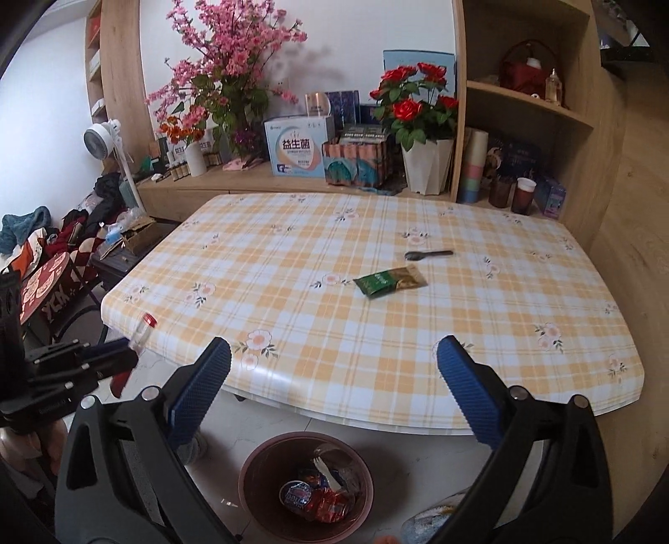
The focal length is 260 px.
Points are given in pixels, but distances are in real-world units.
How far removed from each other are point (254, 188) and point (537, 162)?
3.713 ft

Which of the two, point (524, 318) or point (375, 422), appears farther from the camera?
point (524, 318)

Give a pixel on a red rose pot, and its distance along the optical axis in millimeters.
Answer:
(422, 125), 610 millimeters

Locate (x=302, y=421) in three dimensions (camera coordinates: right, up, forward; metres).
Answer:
(-0.101, -0.473, 0.694)

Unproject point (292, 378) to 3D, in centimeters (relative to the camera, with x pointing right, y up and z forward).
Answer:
(-5.5, -14.4, 31.1)

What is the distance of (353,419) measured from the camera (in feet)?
0.904

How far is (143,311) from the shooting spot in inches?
16.22

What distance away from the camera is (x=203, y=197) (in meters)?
1.129

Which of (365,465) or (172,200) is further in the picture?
(172,200)

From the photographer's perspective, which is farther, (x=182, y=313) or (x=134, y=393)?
(x=134, y=393)

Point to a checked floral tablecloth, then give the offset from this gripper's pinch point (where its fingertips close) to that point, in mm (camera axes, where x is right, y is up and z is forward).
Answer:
[292, 293], offset (-73, -6, 306)

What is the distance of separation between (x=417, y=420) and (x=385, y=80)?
0.749 meters

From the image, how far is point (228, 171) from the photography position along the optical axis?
3.905ft

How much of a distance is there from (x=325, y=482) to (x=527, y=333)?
58.2cm

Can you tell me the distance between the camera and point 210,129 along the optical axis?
120.9 cm

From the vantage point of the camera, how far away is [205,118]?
106.5cm

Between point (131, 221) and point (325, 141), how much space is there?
3.822 ft

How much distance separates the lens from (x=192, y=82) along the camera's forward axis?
80.3 cm

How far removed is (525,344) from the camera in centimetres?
30.5
